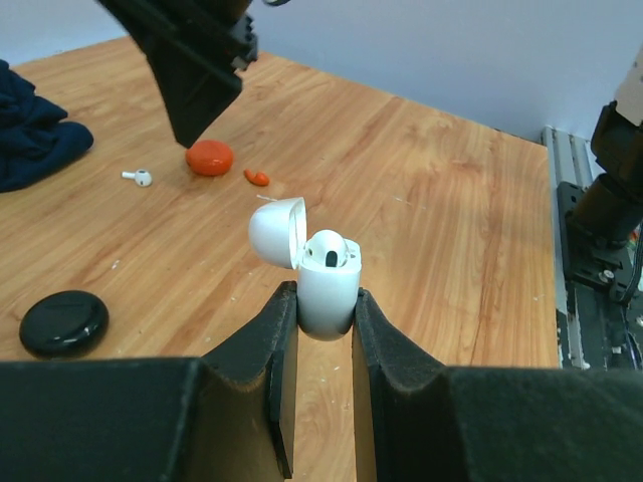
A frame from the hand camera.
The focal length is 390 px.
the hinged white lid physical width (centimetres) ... 1.9
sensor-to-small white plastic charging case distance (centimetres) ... 11.8
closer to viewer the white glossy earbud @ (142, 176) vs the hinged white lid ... hinged white lid
